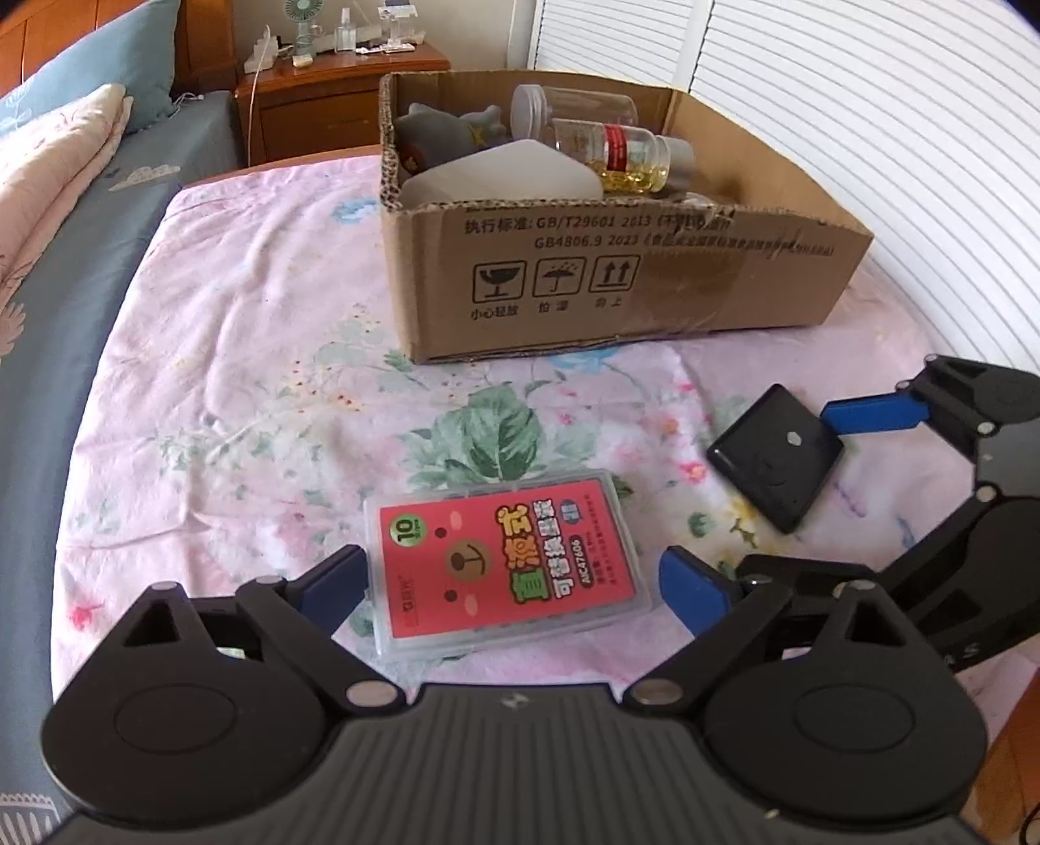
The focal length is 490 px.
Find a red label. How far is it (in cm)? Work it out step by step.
Position in the image: (536, 552)
Opposite edges: (385, 573), (621, 542)
Span in the image = sqrt((621 - 385)^2 + (573 - 542)^2) = 238 px
Physical span ≈ 7.3 cm
Depth = focal length * physical span / span in the image = 490 * 7.3 / 238 = 15.0 cm
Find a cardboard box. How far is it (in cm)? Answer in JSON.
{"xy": [485, 277], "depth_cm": 17.0}
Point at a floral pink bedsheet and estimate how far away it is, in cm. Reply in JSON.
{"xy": [258, 400], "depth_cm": 18.3}
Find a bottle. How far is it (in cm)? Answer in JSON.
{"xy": [536, 104], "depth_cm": 28.4}
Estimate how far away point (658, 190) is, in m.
0.269
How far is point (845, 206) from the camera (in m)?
0.440
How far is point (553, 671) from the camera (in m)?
0.138
